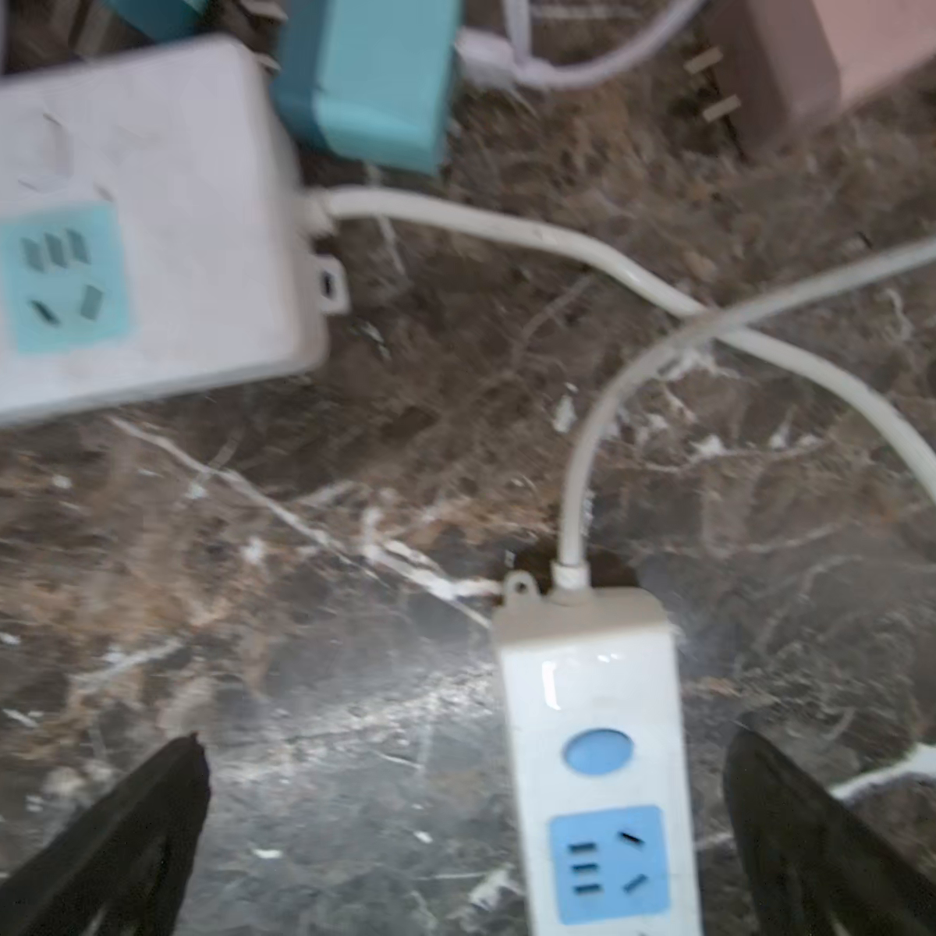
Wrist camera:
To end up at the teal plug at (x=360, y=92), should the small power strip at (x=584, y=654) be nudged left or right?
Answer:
left
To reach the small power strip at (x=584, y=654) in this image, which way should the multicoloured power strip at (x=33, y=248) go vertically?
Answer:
down
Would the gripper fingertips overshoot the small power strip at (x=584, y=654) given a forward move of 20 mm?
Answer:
no
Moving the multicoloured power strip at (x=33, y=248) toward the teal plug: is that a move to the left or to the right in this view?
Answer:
right
